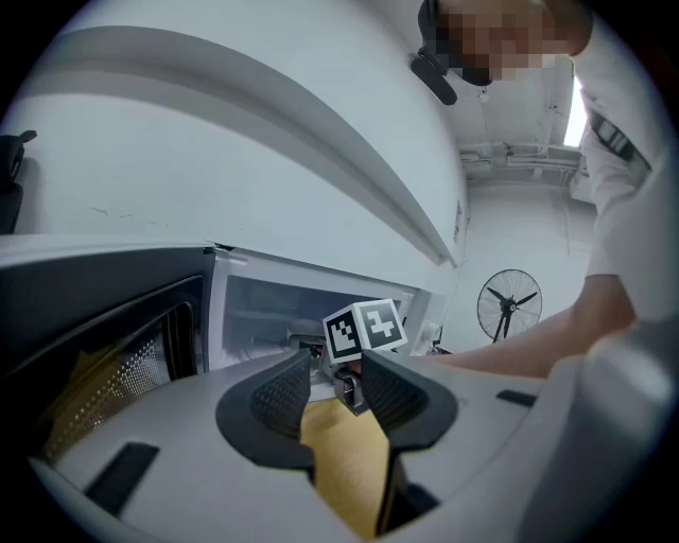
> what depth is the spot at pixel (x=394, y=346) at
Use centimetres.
17.7
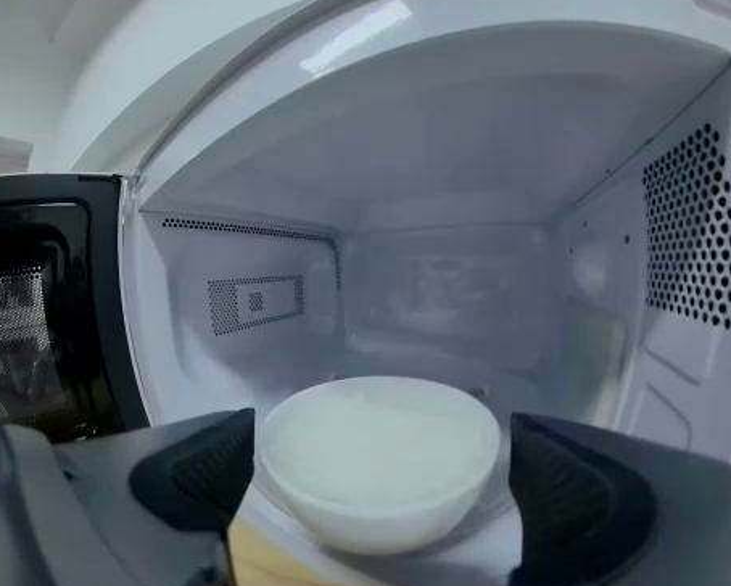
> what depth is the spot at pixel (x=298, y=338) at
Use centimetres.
33.2
